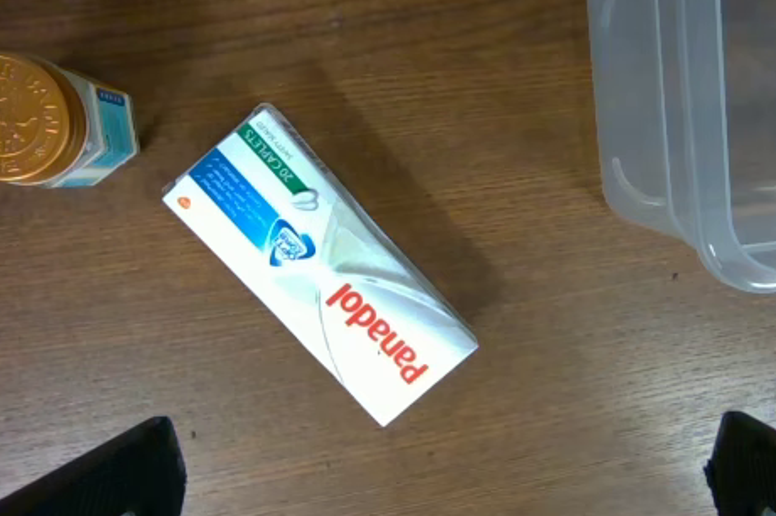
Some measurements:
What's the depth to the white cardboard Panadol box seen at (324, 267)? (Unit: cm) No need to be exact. 20 centimetres
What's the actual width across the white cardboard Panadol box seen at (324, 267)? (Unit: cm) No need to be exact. 5 centimetres
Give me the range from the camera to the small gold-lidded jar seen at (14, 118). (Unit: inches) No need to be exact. 6 inches
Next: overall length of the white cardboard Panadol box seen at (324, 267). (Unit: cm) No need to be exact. 12 centimetres
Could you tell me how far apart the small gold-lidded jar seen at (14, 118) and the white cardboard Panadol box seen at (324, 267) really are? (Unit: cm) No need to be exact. 10 centimetres
